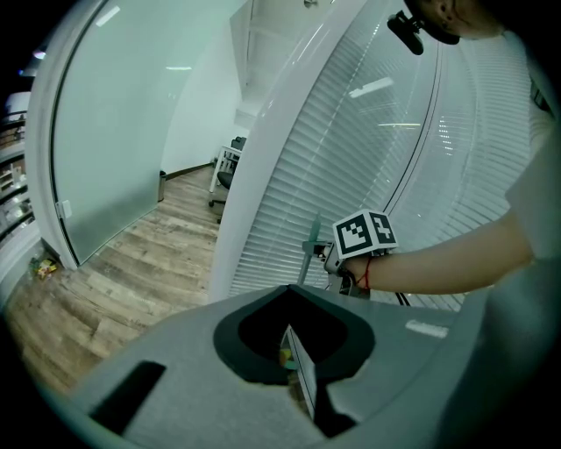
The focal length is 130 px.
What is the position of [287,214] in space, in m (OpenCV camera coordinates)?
(0.008, -0.019, 0.340)

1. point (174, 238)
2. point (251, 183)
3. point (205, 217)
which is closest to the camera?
point (251, 183)

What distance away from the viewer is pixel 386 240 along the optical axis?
0.548 feet

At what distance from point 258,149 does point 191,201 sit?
167.0 centimetres

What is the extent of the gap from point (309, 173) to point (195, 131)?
275.0 centimetres

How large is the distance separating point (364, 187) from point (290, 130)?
0.270 meters

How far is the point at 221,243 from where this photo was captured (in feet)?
1.052

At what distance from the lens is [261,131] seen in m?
0.218

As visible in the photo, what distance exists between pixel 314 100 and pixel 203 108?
109.50 inches

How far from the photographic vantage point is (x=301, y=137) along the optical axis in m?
0.259

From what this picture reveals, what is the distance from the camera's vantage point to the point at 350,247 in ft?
0.612

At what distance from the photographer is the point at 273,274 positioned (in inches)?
16.64

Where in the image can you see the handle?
(315, 236)

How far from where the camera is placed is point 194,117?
5.316ft

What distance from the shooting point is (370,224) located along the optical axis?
0.566 ft

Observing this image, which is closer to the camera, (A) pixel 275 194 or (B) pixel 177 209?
(A) pixel 275 194

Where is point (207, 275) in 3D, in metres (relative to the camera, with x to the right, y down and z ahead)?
(-0.519, 0.363, 0.777)
